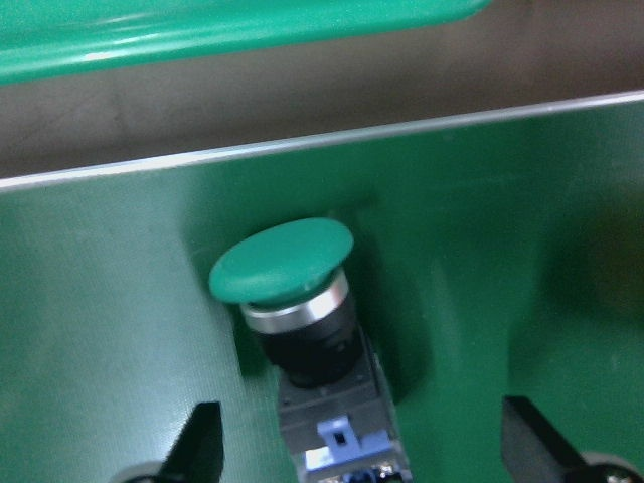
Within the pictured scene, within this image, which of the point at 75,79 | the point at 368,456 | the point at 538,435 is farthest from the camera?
the point at 75,79

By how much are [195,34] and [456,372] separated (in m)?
0.15

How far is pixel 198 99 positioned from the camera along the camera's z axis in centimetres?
19.2

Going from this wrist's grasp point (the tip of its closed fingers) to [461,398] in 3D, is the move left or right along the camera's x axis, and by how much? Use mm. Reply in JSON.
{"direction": "right", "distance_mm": 34}

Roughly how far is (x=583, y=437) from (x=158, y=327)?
147mm

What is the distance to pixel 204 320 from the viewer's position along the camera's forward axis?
0.15m

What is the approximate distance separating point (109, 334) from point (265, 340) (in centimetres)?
5.1

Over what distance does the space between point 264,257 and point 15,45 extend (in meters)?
0.13

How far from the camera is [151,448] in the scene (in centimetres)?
16.0

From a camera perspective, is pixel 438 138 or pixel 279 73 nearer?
pixel 438 138

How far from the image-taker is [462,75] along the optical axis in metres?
0.19

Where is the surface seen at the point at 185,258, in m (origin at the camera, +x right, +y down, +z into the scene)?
(-0.041, 0.005, 0.140)

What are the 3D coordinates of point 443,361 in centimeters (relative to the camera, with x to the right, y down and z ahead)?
(3.8, 3.9, 15.1)

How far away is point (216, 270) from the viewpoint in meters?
0.14

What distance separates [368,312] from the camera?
0.15 meters

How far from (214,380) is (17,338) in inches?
2.49

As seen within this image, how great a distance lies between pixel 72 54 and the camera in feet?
0.54

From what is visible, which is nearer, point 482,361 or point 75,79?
point 482,361

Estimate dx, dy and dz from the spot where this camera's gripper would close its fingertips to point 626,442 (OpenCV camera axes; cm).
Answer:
(9.3, 1.2, 0.1)

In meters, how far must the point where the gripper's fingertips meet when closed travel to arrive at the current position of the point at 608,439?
0.09

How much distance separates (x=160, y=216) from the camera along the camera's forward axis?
0.446ft

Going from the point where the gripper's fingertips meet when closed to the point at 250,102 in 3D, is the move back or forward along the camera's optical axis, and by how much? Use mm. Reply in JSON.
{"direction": "forward", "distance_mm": 33}

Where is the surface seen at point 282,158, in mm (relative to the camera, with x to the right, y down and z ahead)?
(-12, -23, 131)

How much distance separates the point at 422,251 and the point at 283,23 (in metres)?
0.09

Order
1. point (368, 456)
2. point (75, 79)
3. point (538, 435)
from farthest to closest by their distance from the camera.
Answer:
point (75, 79) > point (368, 456) > point (538, 435)

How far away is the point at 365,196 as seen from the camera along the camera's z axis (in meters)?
0.14
